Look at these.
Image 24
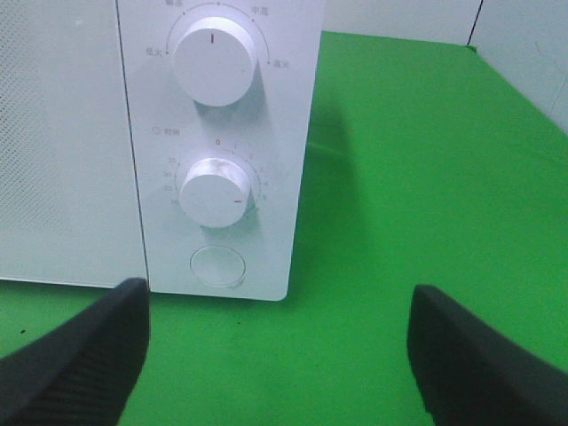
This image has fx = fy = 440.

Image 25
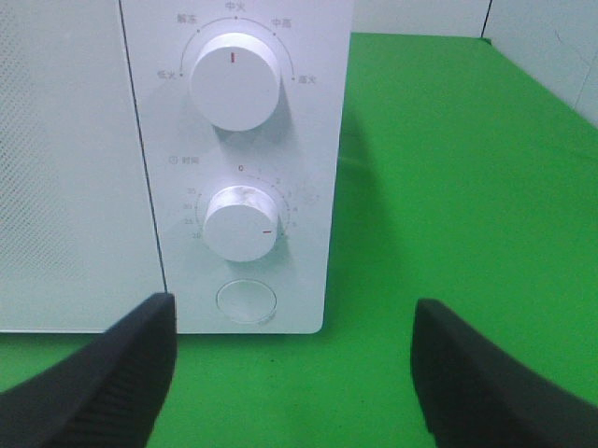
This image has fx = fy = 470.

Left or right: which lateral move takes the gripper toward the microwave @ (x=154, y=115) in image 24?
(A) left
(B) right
A
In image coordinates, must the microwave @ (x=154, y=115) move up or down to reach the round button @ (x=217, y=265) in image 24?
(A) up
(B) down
B
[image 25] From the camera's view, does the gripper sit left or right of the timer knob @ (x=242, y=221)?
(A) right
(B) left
A
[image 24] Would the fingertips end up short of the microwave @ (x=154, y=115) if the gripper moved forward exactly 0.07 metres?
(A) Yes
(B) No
A
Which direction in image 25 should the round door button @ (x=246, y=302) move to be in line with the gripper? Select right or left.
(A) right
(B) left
A
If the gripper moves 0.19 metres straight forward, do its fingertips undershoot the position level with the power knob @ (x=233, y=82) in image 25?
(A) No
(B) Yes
A
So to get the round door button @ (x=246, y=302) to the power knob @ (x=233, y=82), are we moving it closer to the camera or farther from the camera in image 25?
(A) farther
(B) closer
B
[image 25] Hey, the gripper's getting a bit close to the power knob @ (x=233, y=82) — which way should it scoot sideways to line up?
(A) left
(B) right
A
